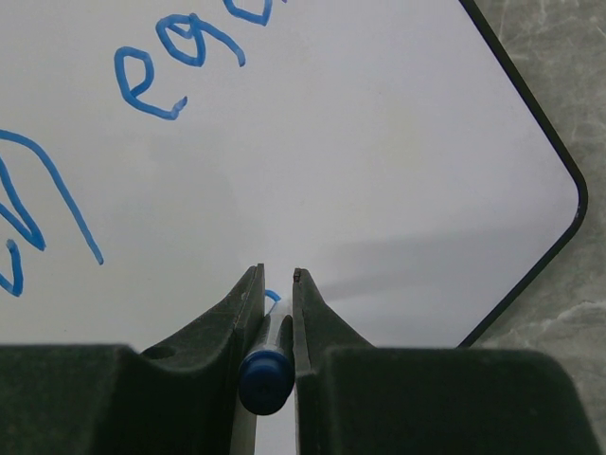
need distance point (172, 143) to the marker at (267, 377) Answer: The distance is about 12.3 cm.
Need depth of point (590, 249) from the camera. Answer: Looks like 25.4 cm.
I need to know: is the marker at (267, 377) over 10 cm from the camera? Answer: No.
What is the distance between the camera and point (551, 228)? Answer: Around 23.2 cm.
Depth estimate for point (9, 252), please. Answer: Maybe 16.3 cm.
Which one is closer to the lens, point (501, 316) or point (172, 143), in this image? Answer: It looks like point (172, 143) is nearer.
